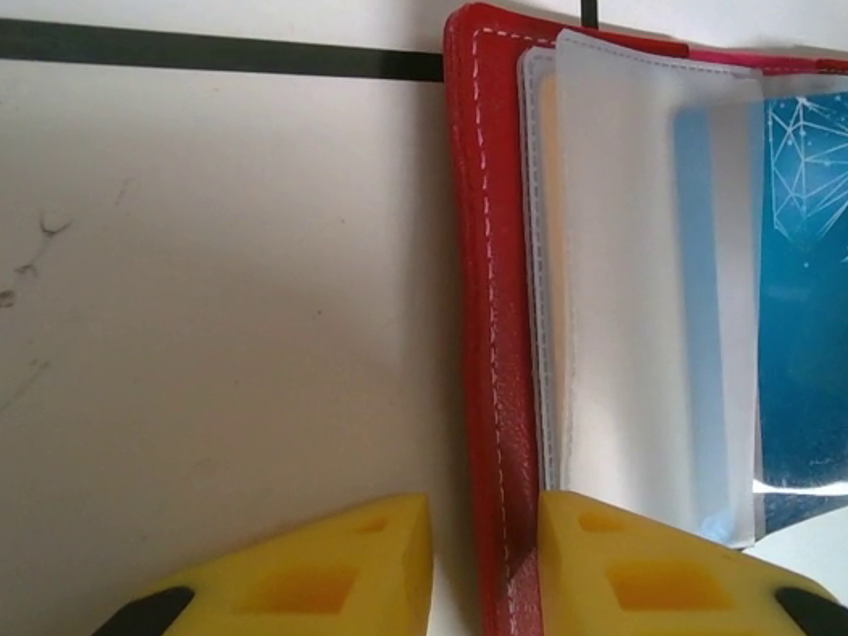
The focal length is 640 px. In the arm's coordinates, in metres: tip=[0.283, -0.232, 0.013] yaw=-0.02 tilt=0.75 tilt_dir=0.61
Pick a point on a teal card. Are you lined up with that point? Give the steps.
Teal card: at (824, 300)
Where the gripper would land if lowered straight down: (484, 519)
Offset right in the image ≈ 0.074 m
Offset up in the image ≈ 0.030 m
Image right, in the arm's axes = (cos(yaw), sin(yaw)) = (cos(-0.02), sin(-0.02)) = (1.000, -0.020)
Image up, in the arm's axes = (-sin(yaw), cos(yaw)) = (0.020, 1.000)
Move = offset right × image right + offset up × image up = 0.074 × (1.000, -0.020) + 0.030 × (0.020, 1.000) = (0.075, 0.029) m
Target = tip + move = (0.283, -0.232) + (0.075, 0.029) = (0.358, -0.203) m
Distance to move = √(0.075² + 0.029²) = 0.080 m
Lined up (within 0.02 m)? 0.080 ≥ 0.02, so no
